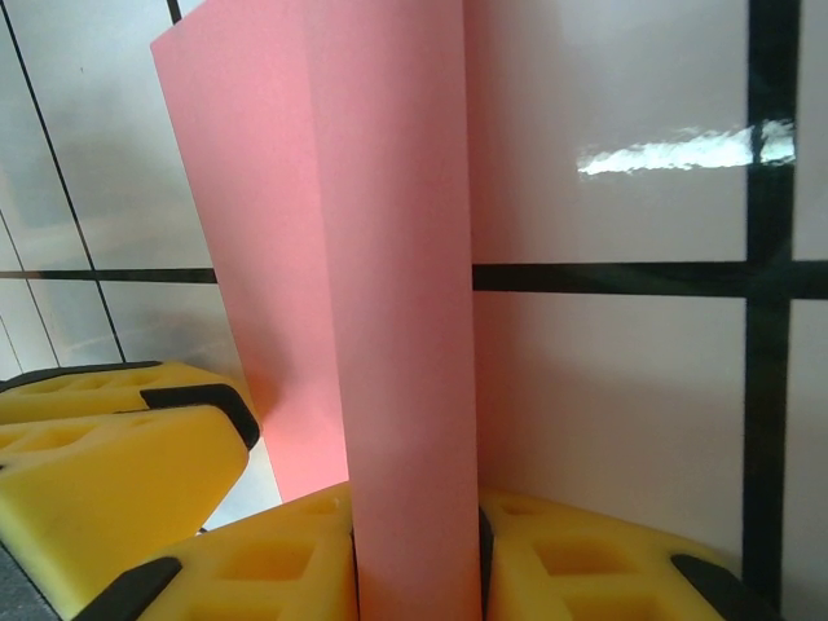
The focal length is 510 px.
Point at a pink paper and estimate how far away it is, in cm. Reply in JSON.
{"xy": [383, 57], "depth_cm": 5.2}
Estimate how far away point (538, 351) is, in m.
0.071
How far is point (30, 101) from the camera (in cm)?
16.8
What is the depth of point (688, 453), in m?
0.062
